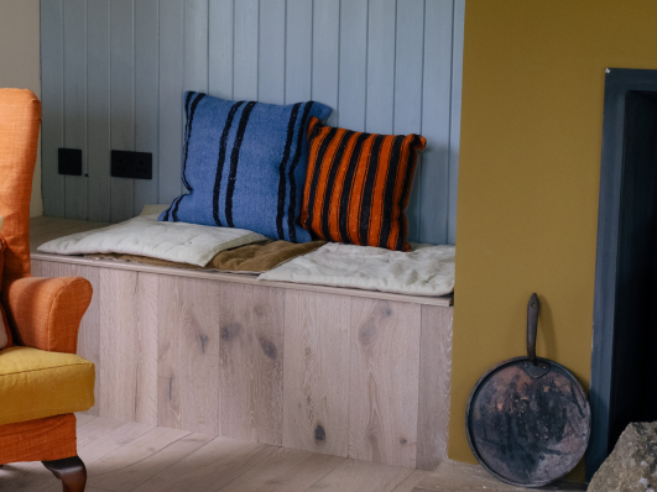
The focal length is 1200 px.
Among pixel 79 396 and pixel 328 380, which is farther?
pixel 328 380

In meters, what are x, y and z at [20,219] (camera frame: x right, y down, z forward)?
(-0.74, -0.06, 2.84)

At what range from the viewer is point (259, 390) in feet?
10.4

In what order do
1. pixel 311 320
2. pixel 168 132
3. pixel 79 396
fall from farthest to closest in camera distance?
pixel 168 132 → pixel 311 320 → pixel 79 396

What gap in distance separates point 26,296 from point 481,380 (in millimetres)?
1069

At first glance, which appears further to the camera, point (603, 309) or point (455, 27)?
point (455, 27)

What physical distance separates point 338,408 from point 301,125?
2.87 feet

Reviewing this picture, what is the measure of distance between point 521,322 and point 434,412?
1.12ft

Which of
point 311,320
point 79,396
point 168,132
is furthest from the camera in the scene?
point 168,132

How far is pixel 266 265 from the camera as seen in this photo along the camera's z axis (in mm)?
3192

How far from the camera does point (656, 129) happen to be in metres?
2.91

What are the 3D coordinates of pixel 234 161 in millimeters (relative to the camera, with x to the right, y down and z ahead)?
(-278, -250, 3521)

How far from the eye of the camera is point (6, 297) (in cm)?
274

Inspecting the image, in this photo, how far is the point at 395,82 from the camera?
11.4 feet

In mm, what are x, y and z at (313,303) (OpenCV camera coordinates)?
(-39, 146, 3074)

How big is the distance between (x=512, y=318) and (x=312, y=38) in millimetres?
1160

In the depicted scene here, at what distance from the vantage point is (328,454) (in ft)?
10.3

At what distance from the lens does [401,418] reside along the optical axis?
3.05 metres

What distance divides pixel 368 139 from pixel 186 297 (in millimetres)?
712

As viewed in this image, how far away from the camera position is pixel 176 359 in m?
3.26

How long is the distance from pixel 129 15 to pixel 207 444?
1430 millimetres

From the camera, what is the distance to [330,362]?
309 cm
